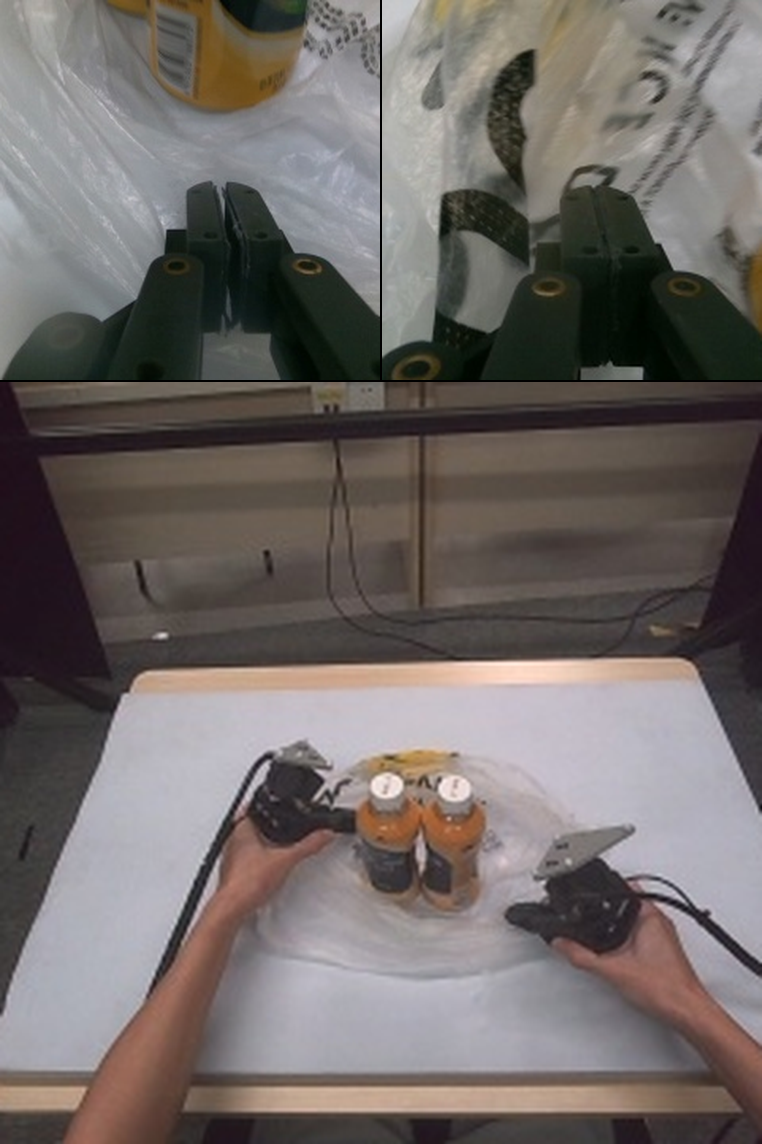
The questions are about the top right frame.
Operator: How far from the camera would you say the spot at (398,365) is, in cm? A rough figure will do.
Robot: 6
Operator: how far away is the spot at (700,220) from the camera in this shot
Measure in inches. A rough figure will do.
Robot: 5
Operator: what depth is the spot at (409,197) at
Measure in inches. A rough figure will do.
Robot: 4
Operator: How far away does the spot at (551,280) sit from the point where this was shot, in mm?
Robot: 73
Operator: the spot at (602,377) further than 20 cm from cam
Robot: No
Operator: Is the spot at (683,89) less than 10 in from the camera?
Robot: Yes
